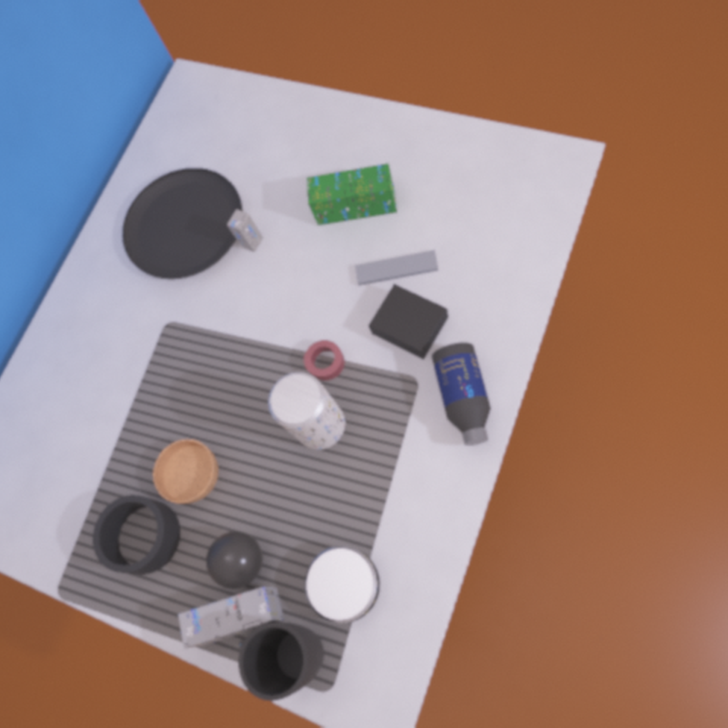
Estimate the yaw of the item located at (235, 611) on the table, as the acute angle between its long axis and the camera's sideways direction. 16°.
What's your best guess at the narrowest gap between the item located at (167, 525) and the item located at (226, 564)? 0.06 m.
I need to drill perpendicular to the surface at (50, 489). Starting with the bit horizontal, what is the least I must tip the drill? 90°.
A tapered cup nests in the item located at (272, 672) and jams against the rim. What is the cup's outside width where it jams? 0.06 m.
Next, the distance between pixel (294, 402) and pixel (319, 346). 0.15 m.
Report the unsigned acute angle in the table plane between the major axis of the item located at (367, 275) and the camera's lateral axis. 7°.
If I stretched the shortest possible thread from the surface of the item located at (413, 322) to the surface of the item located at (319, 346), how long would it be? 0.05 m.
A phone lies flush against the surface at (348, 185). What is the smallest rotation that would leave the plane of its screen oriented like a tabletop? 0°.
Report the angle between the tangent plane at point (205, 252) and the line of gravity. 88°.
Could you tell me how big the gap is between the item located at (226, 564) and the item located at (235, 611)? 0.01 m.
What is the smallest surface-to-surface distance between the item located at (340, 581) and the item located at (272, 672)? 0.02 m.
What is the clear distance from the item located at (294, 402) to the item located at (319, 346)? 0.03 m.
